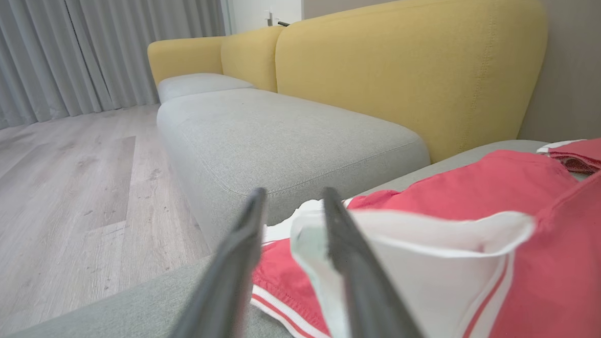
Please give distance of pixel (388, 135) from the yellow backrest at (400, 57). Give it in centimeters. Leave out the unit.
27.0

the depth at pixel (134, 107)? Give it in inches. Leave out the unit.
112.1

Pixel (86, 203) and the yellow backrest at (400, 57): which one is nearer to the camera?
yellow backrest at (400, 57)

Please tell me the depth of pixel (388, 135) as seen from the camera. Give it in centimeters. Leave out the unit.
61.9

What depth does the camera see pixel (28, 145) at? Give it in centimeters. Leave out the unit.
176.2

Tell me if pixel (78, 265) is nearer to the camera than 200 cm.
Yes

